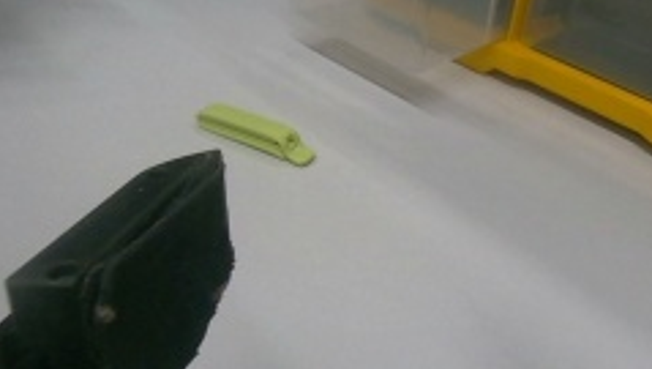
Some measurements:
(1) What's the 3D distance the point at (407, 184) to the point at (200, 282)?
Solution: Approximately 7.9in
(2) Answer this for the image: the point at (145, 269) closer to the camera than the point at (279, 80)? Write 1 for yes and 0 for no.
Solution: 1
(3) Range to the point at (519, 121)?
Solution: Approximately 13.1in
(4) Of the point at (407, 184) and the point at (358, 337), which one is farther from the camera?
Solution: The point at (407, 184)
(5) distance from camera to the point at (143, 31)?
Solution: Approximately 16.1in
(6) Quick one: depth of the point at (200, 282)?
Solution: Approximately 3.5in
